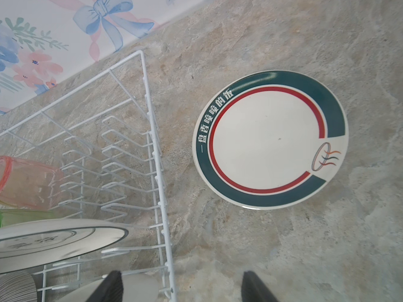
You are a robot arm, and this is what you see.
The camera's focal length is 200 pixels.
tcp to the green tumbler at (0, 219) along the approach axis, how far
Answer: 17.2cm
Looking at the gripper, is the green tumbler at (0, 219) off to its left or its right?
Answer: left
